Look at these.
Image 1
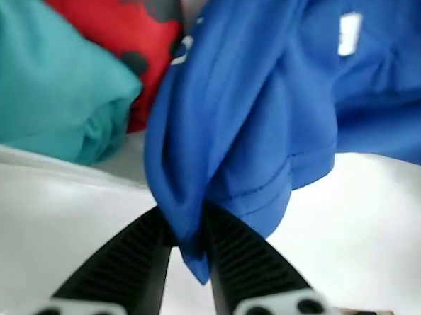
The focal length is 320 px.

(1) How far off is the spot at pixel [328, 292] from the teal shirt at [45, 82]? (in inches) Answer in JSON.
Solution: {"estimate_in": 8}
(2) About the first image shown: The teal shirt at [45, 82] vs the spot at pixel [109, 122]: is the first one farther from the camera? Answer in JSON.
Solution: {"estimate": false}
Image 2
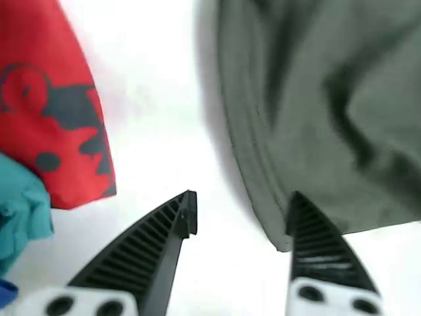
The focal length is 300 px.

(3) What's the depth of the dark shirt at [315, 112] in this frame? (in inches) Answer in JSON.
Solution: {"estimate_in": 6}
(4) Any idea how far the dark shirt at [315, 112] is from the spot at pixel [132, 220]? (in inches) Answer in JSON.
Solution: {"estimate_in": 5}
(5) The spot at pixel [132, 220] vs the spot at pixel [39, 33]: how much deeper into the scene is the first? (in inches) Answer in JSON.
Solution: {"estimate_in": 2}
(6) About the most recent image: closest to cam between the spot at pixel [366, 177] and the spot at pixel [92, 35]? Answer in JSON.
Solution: {"estimate": "spot at pixel [92, 35]"}
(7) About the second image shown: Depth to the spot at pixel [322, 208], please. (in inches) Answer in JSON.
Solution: {"estimate_in": 7}
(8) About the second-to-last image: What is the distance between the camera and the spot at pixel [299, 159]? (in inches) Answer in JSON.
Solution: {"estimate_in": 6}
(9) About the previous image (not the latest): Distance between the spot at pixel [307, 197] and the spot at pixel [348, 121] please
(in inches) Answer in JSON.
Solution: {"estimate_in": 2}
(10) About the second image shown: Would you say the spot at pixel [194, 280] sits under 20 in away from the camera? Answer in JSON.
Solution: {"estimate": true}
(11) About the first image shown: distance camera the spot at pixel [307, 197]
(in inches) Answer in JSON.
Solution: {"estimate_in": 7}
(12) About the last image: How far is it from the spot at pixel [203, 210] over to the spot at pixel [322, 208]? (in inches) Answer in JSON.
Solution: {"estimate_in": 3}
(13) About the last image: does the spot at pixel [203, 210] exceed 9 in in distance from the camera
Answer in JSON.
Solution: {"estimate": false}
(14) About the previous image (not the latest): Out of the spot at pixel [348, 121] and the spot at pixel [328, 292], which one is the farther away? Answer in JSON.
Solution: {"estimate": "spot at pixel [328, 292]"}
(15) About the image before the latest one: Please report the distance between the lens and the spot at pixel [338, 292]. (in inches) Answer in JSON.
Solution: {"estimate_in": 9}
